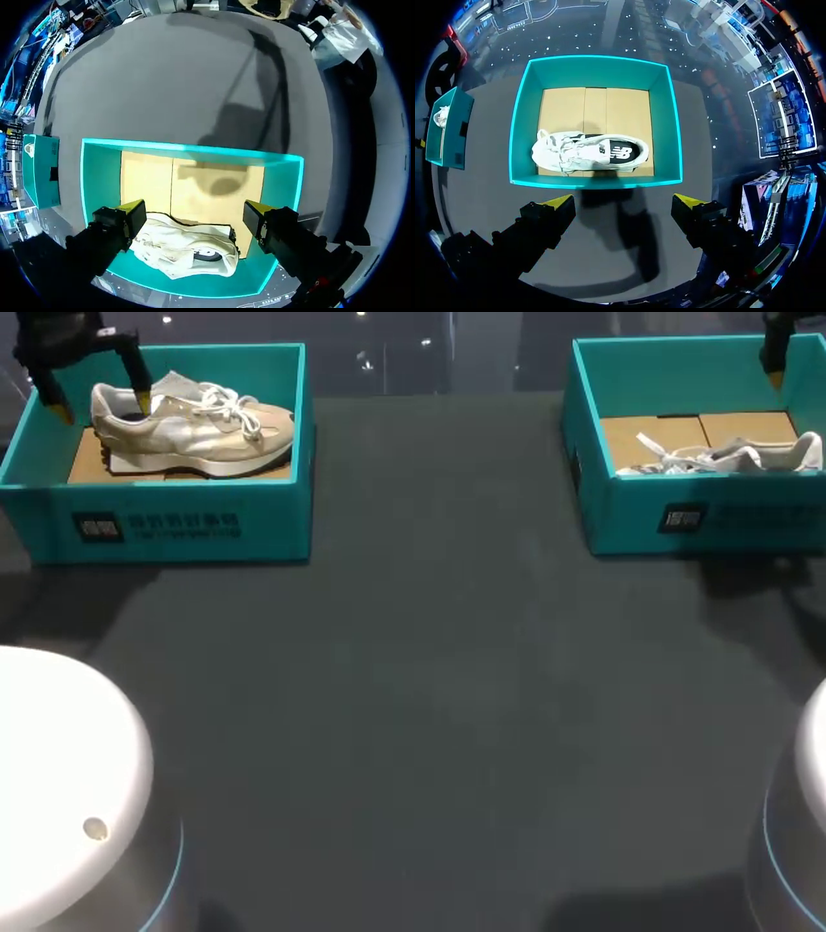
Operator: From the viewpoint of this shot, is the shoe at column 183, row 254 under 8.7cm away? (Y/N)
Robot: N.
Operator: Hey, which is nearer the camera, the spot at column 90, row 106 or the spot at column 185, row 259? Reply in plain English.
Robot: Between the spot at column 90, row 106 and the spot at column 185, row 259, the one more in the foreground is the spot at column 185, row 259.
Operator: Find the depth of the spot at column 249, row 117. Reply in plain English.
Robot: The spot at column 249, row 117 is at a depth of 30.9cm.
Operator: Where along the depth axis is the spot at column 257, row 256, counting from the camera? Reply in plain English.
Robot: The depth of the spot at column 257, row 256 is 22.6cm.
